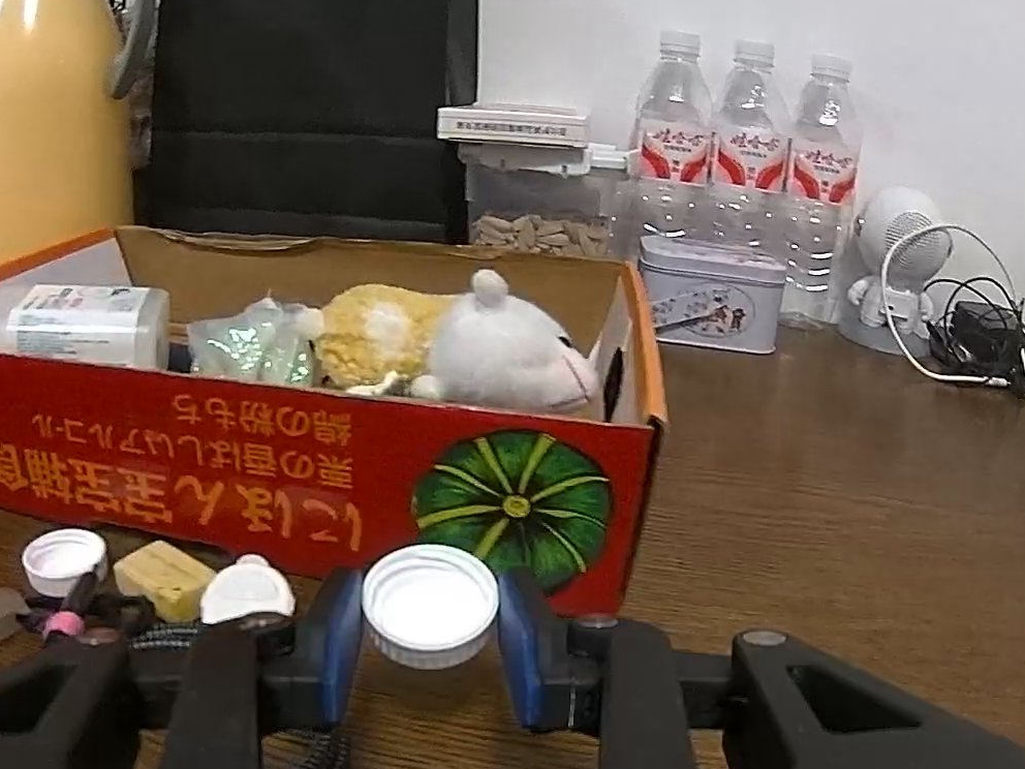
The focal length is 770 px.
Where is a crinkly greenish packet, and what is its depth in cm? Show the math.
Location: (257, 351)
Opposite edges: (188, 340), (311, 343)
Apparent size = sqrt((311 - 188)^2 + (343 - 340)^2) = 123 px
Real size ≈ 5.5 cm
Distance = focal length * real size / apparent size = 770 * 5.5 / 123 = 34.4 cm
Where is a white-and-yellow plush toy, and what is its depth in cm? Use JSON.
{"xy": [459, 357], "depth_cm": 26.9}
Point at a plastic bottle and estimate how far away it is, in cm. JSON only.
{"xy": [73, 315], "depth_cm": 28.6}
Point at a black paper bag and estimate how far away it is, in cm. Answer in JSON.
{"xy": [316, 52], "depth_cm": 53.0}
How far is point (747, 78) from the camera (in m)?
0.54
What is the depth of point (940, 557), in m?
0.27
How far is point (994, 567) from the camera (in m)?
0.26
